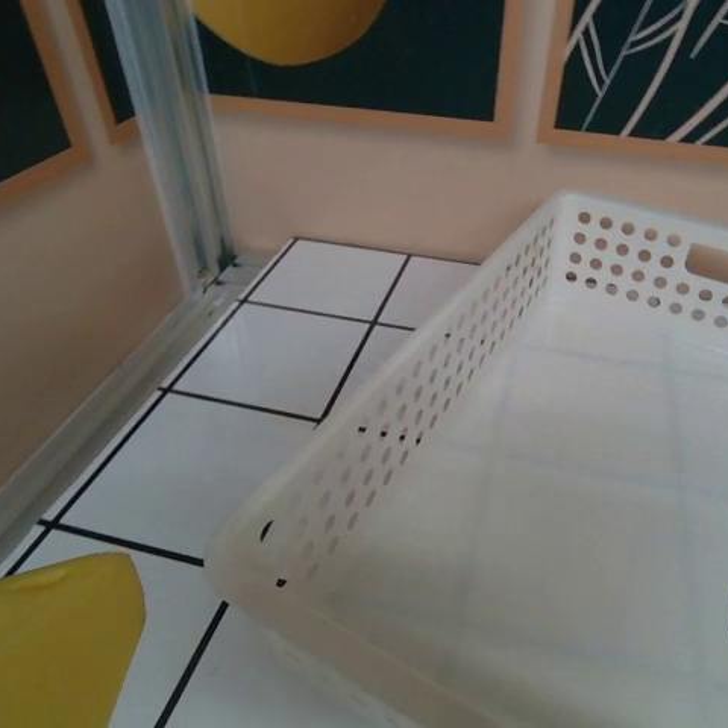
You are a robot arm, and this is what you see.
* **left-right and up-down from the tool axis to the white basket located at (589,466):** right: 8.3 centimeters and down: 11.7 centimeters
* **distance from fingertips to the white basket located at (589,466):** 24.2 centimeters
